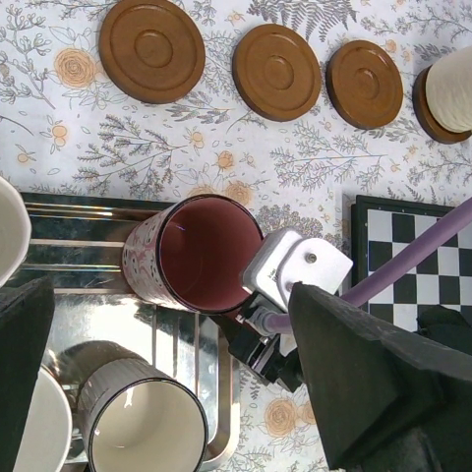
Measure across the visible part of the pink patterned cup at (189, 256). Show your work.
True size: about 8.8 cm
Edge pixels: (176, 308), (205, 194)
Size in pixels = sqrt((205 - 176)^2 + (308 - 194)^2) = 118 px
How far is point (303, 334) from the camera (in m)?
0.135
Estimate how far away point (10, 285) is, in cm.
36.8
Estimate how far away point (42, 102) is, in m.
0.392
